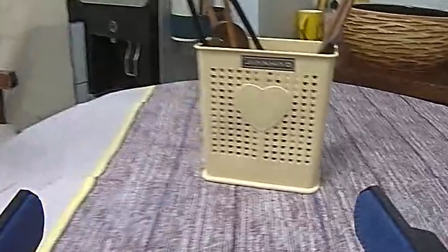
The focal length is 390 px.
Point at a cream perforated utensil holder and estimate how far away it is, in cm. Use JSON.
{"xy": [266, 100], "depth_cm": 37.9}
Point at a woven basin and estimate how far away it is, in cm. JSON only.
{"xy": [399, 38], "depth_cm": 82.4}
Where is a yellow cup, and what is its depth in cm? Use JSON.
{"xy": [308, 20], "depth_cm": 122.9}
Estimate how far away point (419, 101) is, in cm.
65.0
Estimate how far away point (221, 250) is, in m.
0.311
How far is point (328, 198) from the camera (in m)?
0.381
